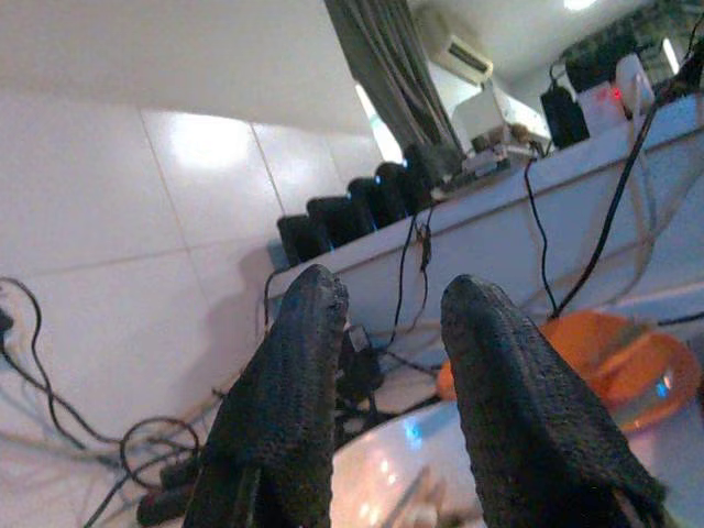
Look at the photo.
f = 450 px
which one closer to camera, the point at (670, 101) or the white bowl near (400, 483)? The point at (670, 101) and the white bowl near (400, 483) differ in depth, and the closer of them is the white bowl near (400, 483).
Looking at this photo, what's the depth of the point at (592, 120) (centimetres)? The point at (592, 120) appears at a camera distance of 55.5 centimetres.
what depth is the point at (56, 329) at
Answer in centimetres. Along the camera's viewing axis, the point at (56, 329) is 57.7 centimetres out.
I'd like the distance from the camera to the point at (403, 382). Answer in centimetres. Seen from the camera, the point at (403, 382) lies at a depth of 66.2 centimetres.
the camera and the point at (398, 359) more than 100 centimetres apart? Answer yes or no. no
